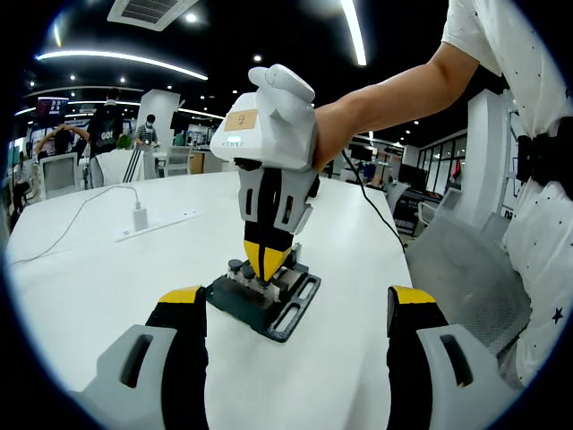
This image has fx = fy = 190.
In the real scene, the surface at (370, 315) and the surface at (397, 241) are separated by 393 mm, point to point.
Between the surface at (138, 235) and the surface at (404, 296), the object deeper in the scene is the surface at (138, 235).
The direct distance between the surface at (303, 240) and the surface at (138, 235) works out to 413 mm.
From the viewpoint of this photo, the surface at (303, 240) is 475 mm away.
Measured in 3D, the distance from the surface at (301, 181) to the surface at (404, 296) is 125 mm.
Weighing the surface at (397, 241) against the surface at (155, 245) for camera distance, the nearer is the surface at (155, 245).
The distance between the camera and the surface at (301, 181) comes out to 168 mm.
